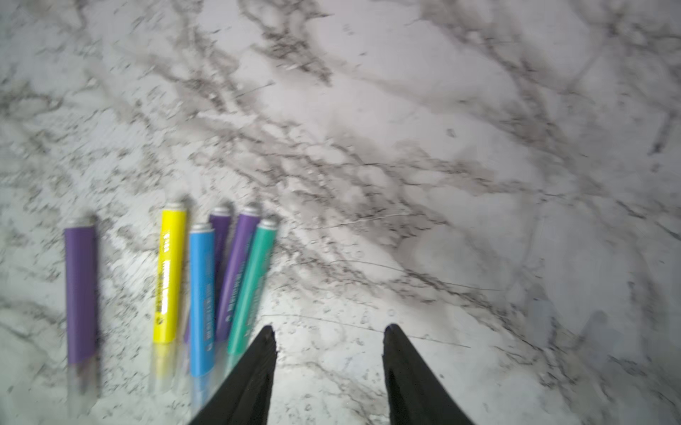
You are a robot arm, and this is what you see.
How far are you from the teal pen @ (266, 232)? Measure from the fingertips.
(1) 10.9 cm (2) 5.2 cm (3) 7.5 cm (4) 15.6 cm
(1) 10.9 cm
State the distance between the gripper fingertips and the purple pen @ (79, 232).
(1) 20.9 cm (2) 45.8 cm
(1) 20.9 cm
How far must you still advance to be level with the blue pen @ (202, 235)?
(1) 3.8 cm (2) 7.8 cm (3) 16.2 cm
(2) 7.8 cm
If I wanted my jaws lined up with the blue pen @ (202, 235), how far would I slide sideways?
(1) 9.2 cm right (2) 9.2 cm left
(2) 9.2 cm left
